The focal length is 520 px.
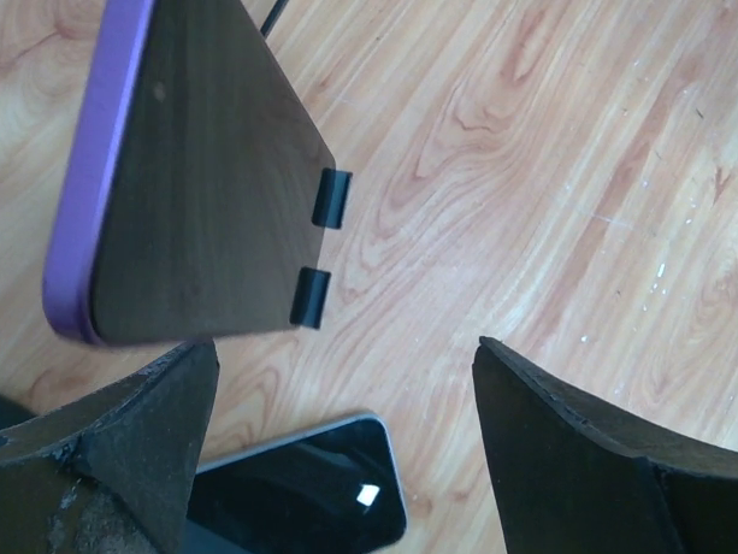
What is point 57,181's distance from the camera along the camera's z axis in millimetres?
228

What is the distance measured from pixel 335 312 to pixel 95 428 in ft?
0.62

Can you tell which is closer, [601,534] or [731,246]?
[601,534]

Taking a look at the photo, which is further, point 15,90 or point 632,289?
point 632,289

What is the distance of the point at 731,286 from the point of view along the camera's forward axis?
34.6cm

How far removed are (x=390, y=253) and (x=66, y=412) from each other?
201mm

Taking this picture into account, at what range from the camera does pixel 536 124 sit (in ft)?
1.00

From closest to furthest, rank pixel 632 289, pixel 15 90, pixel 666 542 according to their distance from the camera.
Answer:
pixel 666 542
pixel 15 90
pixel 632 289

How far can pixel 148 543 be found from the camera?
0.313ft

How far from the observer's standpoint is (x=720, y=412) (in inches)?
13.43

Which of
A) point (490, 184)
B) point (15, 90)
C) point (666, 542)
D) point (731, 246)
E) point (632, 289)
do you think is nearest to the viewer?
point (666, 542)

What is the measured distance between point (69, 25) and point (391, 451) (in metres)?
0.26

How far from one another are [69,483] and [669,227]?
354 millimetres

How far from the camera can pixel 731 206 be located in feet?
1.14

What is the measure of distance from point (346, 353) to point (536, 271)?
0.396 feet

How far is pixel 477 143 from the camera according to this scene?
0.29 meters

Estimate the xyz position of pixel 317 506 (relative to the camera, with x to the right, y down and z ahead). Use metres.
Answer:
(-0.026, 0.113, 0.254)

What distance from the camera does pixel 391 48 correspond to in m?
0.28

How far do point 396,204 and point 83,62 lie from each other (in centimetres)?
16.3

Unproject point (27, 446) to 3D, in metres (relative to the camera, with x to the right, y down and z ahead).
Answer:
(-0.047, 0.023, 0.069)

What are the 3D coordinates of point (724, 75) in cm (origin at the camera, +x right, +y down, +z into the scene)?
(23.2, -13.2, 34.8)

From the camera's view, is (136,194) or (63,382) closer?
(136,194)

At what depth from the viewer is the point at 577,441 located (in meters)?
0.09
